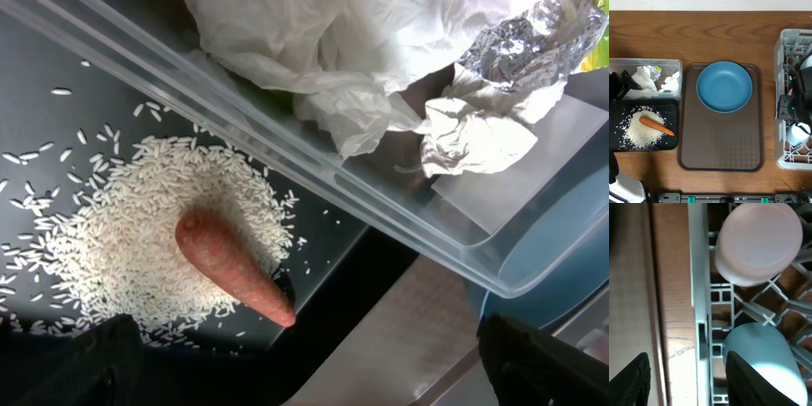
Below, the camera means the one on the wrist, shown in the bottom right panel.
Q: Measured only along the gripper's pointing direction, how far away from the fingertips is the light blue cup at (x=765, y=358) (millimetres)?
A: 55 mm
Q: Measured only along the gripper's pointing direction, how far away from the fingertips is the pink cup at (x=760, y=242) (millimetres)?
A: 71 mm
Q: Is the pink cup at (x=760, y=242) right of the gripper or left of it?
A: Right
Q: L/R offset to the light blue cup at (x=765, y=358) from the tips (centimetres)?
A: Right: 6.9 cm
